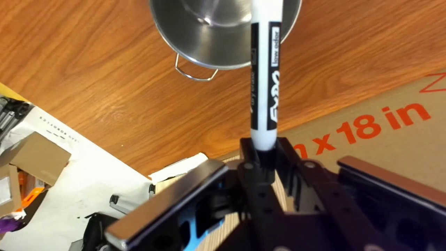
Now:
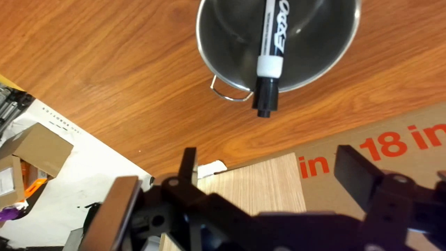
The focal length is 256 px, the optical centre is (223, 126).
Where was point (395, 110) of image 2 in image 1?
[369, 92]
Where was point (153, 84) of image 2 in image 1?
[127, 73]
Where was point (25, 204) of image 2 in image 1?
[23, 214]
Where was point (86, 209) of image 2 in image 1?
[86, 219]
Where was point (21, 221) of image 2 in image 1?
[21, 232]
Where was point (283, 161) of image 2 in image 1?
hidden
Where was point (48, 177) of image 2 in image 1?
[46, 185]
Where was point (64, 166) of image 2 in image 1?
[63, 175]
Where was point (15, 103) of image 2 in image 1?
[12, 112]
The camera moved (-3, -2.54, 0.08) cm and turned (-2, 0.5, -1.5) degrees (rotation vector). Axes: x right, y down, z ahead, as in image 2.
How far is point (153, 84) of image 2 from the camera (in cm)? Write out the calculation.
Match in image 1: (127, 73)
Lens distortion: small
With the camera's turn undone = (127, 73) rotated by (2, -0.5, 1.5) degrees = (125, 61)
Shift in x = 125 - 153 = -28 px
Pixels from centre = 125 - 223 = -98 px
Depth = (focal length * move right - pixels from centre * move ahead) / shift = (256 * (-3) - (-98) * 0.08) / (-28) = (-768 - (-7.84)) / (-28) = -760.16 / (-28) = 27.1 cm
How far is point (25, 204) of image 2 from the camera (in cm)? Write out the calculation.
Match in image 1: (23, 214)
Lens distortion: small
With the camera's turn undone = (23, 214) rotated by (2, -0.5, 1.5) degrees = (19, 199)
Shift in x = 19 - 25 = -6 px, too small to triangulate
Depth by eye ~ 127.6 cm
